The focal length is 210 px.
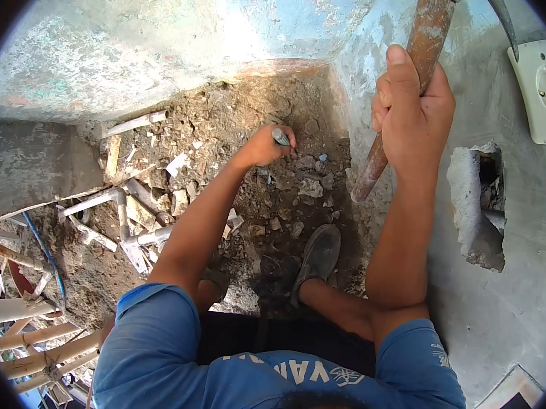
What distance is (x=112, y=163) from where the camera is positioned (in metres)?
0.537

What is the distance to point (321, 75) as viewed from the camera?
451 mm

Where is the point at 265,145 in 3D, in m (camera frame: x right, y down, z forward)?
(-0.015, -0.108, 0.376)

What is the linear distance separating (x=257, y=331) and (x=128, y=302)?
301 millimetres

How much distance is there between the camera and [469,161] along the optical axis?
170 millimetres

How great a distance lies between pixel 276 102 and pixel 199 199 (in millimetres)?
327

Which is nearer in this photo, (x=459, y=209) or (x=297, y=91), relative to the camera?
(x=459, y=209)

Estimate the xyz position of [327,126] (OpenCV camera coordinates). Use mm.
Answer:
(143, -209, 516)

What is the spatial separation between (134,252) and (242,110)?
601mm

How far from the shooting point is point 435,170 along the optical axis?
14.2 centimetres

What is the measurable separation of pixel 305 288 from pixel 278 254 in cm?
12.0

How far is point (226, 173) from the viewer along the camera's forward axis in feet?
1.160

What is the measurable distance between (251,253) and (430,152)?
21.77 inches

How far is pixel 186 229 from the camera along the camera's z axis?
1.012 ft

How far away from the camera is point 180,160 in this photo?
55.4 cm

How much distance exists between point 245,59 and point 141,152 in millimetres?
419

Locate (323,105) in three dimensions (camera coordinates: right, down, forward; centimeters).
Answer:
(13.2, -26.5, 50.1)

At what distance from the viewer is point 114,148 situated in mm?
524

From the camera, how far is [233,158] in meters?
0.367
